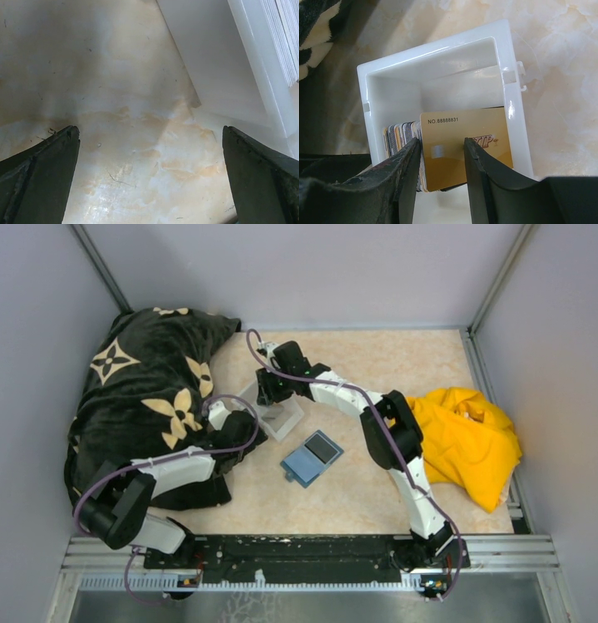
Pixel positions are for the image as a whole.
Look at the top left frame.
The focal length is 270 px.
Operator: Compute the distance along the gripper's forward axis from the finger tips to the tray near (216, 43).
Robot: roughly 23 mm
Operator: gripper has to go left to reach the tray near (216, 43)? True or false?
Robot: false
